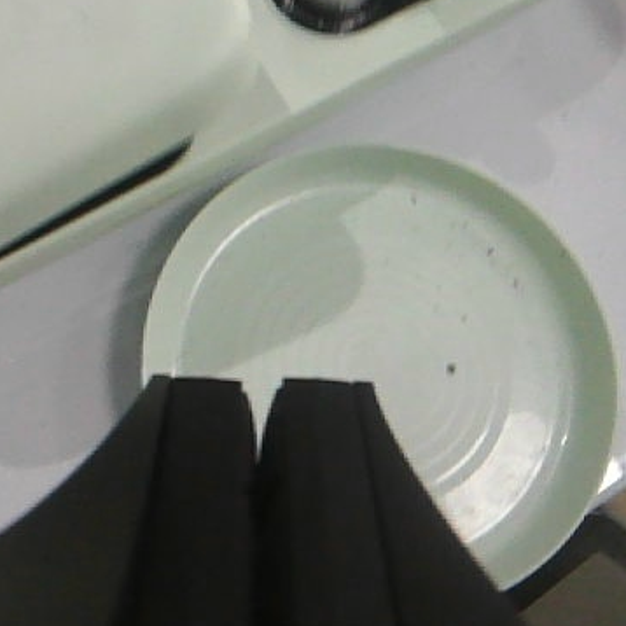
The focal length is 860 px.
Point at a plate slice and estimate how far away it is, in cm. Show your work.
Position in the image: (357, 263)
Edges: (202, 211), (607, 449)
Size in pixels = √((607 - 202)² + (449 - 211)²) = 470 px
Real size ≈ 18.2 cm
Distance from the camera = focal length · real size / size in pixels = 860 · 18.2 / 470 = 33.3 cm
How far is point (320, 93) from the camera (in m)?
0.32
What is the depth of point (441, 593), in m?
0.07
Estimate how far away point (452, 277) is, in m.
0.36
